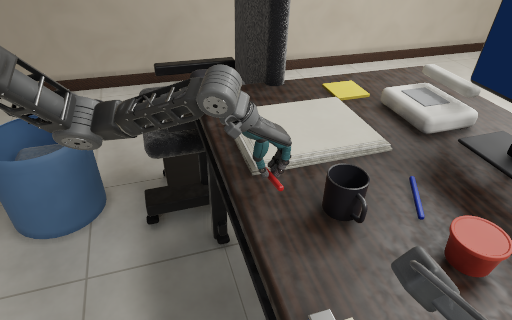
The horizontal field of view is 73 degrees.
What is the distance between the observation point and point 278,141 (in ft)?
2.28

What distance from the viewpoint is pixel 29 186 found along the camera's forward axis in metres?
1.46

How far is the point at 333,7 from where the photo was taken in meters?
3.30

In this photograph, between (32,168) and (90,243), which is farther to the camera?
(90,243)

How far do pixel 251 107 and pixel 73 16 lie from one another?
8.745ft

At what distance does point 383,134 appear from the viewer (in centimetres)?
106.7

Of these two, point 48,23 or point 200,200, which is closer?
point 200,200

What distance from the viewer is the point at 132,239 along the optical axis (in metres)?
1.66

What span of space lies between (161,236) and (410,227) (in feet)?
4.05

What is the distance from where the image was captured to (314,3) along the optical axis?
322.1 centimetres

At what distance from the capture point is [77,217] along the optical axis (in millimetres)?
1659

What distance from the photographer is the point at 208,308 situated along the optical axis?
1.38m

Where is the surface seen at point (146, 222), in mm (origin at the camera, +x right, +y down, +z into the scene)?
(-549, 313, 1747)

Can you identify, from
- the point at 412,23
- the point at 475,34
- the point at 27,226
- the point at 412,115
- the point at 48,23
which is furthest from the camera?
the point at 475,34

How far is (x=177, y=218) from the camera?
5.823 feet

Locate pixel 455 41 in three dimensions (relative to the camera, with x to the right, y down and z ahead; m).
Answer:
(2.282, -1.356, 3.986)

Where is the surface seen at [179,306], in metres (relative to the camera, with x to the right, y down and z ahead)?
(-0.304, 0.583, 1.385)

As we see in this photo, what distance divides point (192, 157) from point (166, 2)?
1.57m

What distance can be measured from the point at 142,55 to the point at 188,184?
1.72 meters

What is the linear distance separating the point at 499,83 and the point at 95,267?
1.63 metres

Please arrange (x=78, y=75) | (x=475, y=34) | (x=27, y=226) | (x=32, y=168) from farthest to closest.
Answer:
(x=475, y=34)
(x=78, y=75)
(x=27, y=226)
(x=32, y=168)

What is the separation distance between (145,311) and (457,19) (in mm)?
4192

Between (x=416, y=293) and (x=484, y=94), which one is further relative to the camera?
(x=484, y=94)
